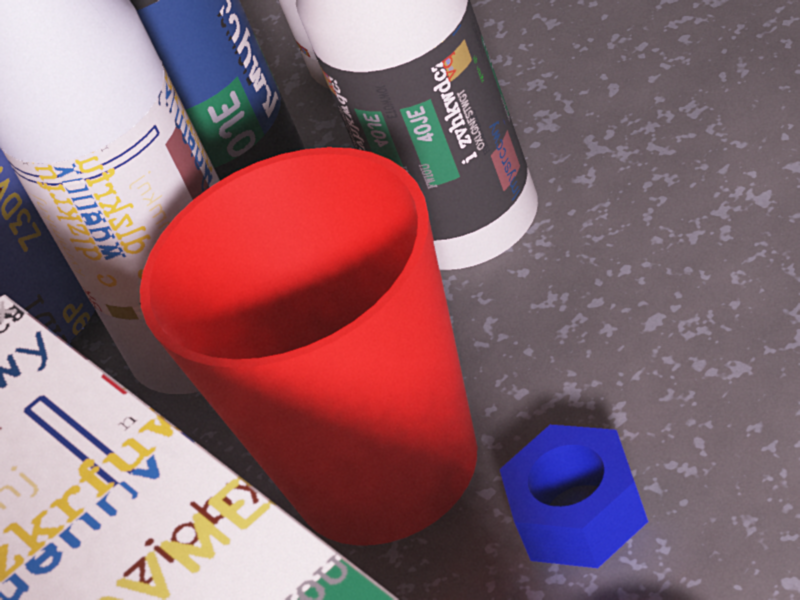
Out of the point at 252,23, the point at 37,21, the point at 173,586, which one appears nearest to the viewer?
the point at 173,586

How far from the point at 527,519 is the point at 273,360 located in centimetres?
9.8

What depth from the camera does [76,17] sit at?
2.098 ft

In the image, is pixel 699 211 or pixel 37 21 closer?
pixel 37 21

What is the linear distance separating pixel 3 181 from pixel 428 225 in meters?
0.189

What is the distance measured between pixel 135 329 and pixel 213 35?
0.108 metres

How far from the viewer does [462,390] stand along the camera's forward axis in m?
0.652

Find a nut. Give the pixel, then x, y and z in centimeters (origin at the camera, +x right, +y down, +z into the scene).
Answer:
[584, 520], at (5.5, 6.6, 61.8)

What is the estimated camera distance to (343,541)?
666mm

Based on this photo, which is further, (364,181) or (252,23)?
(252,23)

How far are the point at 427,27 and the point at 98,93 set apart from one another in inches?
4.30

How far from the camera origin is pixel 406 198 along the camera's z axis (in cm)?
62.5

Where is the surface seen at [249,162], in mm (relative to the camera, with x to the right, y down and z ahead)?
(-56, -51, 763)

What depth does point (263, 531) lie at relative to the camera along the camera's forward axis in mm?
465

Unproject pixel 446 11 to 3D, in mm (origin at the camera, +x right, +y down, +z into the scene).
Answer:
(15, -95, 674)

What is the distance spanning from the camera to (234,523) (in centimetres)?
47.0

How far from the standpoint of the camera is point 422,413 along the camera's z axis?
626mm

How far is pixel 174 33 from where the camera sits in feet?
2.356
